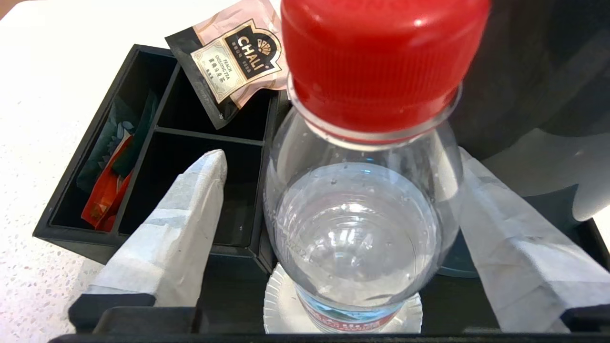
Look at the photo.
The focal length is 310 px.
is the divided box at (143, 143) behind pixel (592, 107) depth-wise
yes
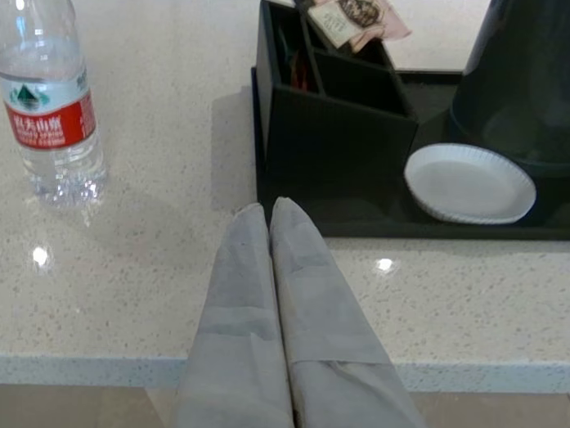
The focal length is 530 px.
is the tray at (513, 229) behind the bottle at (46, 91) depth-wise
yes
